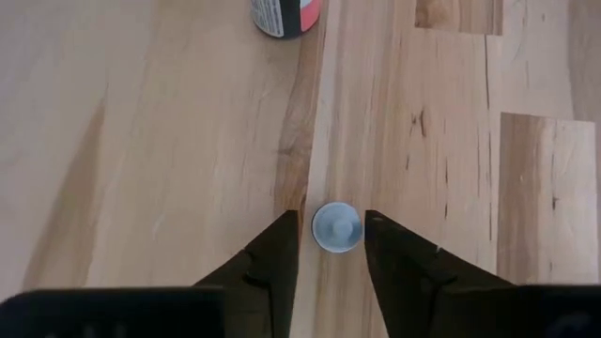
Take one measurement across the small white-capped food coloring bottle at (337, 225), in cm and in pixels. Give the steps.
Physical size ~ 1.8 cm
Edges: (337, 202), (337, 253)
Size in pixels = 253 - 202 = 51 px
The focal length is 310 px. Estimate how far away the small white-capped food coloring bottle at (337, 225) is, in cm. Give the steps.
Depth = focal length * physical size / size in pixels = 310 * 1.8 / 51 = 10.9 cm
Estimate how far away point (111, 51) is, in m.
0.150
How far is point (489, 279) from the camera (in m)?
0.060
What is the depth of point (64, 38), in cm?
15.1
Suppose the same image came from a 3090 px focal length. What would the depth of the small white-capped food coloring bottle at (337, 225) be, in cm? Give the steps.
Depth = focal length * physical size / size in pixels = 3090 * 1.8 / 51 = 109.1 cm
